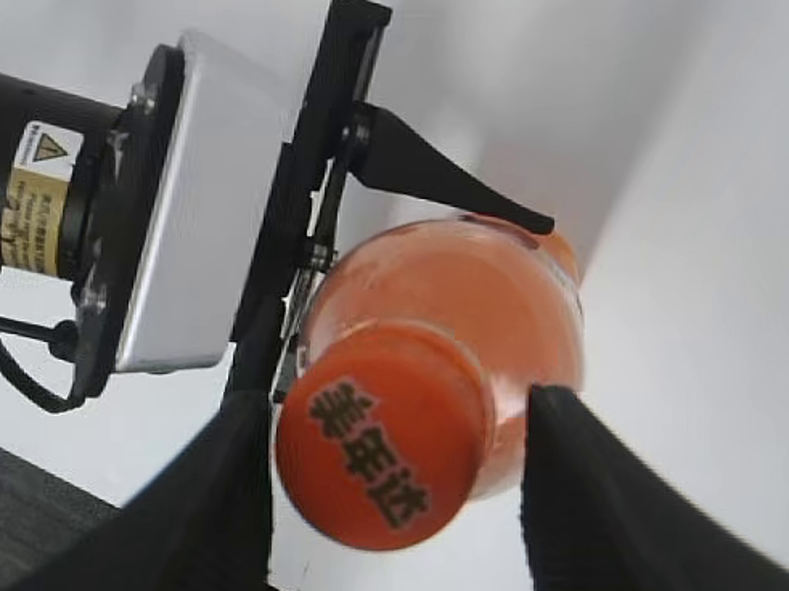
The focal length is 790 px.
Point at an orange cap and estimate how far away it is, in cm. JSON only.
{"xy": [383, 426], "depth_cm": 10.9}
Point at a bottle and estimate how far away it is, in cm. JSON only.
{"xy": [429, 331], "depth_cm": 11.8}
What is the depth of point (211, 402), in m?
0.378
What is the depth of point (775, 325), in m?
0.316
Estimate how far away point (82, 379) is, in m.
0.175
